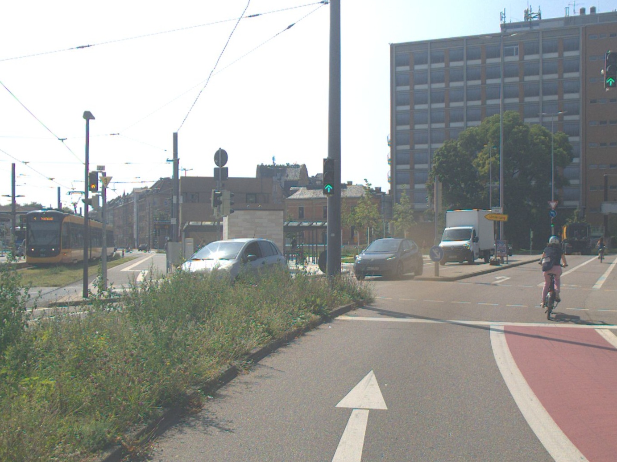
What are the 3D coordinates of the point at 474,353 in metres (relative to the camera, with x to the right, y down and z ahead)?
(2.25, 1.59, 9.64)

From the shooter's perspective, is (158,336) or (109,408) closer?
(109,408)

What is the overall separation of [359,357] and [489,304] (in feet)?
28.5

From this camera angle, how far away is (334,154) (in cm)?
1704

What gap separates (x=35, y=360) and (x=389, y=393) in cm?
344

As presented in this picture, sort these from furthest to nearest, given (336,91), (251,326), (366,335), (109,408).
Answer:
(336,91) > (366,335) > (251,326) > (109,408)

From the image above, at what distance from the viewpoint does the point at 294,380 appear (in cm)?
772

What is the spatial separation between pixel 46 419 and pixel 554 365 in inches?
256

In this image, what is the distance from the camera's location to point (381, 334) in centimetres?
1155

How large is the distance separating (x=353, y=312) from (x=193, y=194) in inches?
2336

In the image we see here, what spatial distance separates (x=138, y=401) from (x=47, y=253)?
4074cm

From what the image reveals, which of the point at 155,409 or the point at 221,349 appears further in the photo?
the point at 221,349

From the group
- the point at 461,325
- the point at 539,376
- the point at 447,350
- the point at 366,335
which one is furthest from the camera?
the point at 461,325

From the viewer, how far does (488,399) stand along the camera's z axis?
6.87m

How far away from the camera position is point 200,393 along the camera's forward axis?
655 centimetres

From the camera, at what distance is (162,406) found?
5959mm

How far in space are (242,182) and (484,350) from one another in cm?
6400

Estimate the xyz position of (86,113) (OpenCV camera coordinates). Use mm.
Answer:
(-5768, -2911, 19071)

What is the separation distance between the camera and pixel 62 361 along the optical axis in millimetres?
7187

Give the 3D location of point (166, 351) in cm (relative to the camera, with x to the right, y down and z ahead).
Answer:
(-123, 100, 630)

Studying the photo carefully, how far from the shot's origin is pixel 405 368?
8489mm

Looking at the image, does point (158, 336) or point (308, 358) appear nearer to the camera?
point (158, 336)

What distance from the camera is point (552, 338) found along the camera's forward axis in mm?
11096
